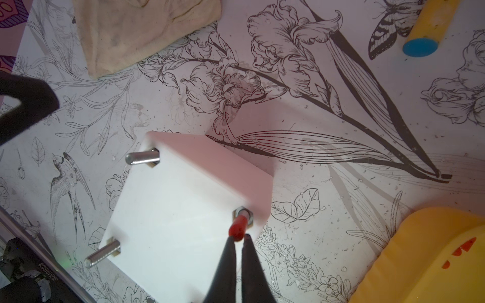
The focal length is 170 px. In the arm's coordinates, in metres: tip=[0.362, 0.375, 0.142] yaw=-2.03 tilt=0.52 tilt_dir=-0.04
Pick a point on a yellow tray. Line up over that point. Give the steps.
Yellow tray: at (428, 267)
Spot straight below the gripper: (244, 231)
Gap right in the image ≈ 0.134 m
Gap up in the image ≈ -0.034 m
Image right, in the arm's axes = (cos(yaw), sin(yaw)) = (cos(-2.03), sin(-2.03)) = (-0.443, -0.896)
Image up, in the arm's axes = (-sin(yaw), cos(yaw)) = (0.896, -0.443)
Move = gap right × image right + gap up × image up = 0.134 × (-0.443, -0.896) + (-0.034) × (0.896, -0.443) = (-0.090, -0.105) m
Target = tip + move = (0.362, 0.375) + (-0.090, -0.105) = (0.272, 0.270) m
Distance to move = √((-0.090)² + (-0.105)²) = 0.138 m
Lined up already (within 0.02 m)? 0.138 ≥ 0.02, so no
